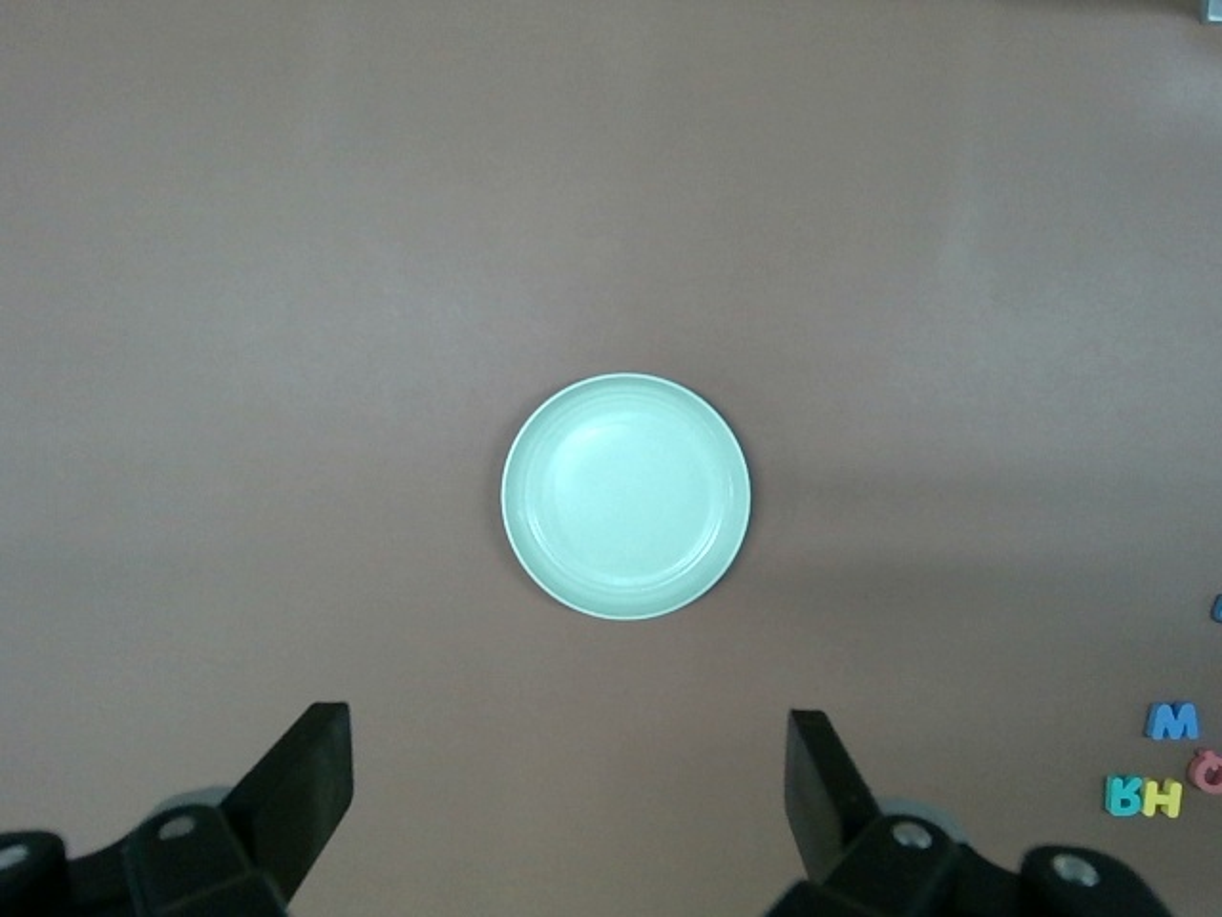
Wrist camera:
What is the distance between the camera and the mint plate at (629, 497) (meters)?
It's about 0.612m away.
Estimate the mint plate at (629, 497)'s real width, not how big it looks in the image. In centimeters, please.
That'd be about 20.1cm.
